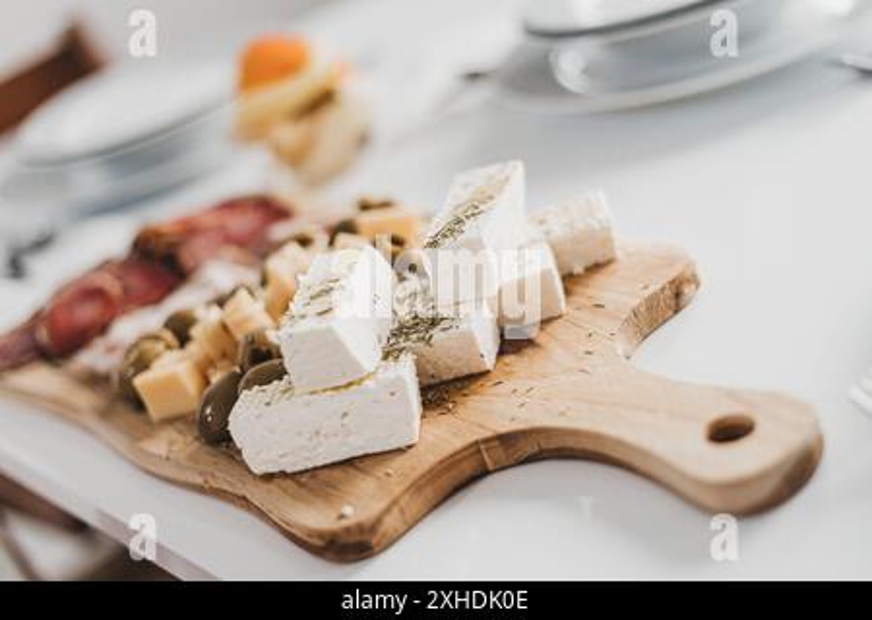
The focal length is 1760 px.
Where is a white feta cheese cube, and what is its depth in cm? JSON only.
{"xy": [328, 421], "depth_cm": 52.1}
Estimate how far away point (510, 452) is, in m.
0.517
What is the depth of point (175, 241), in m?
0.698
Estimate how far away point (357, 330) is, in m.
0.512
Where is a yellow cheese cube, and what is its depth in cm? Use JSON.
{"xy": [171, 388], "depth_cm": 58.7}
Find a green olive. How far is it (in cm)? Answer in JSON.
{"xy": [218, 409], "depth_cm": 56.1}
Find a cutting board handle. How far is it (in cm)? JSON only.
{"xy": [696, 436], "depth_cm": 48.2}
